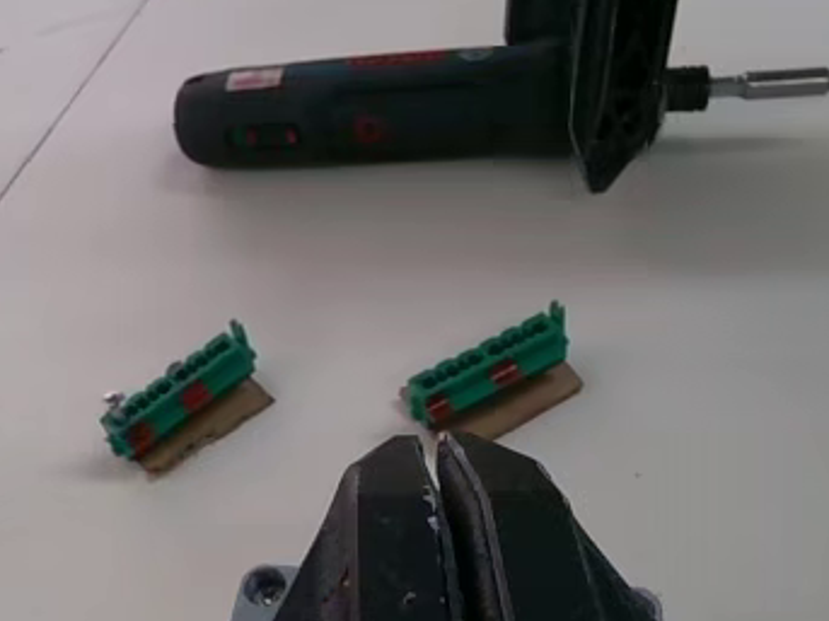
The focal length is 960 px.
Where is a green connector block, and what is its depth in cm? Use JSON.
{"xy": [528, 346], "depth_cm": 26.1}
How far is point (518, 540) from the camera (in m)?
0.071
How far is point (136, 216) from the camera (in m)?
0.357
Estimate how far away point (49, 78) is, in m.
0.438
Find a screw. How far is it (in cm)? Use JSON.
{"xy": [267, 576], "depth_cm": 17.0}
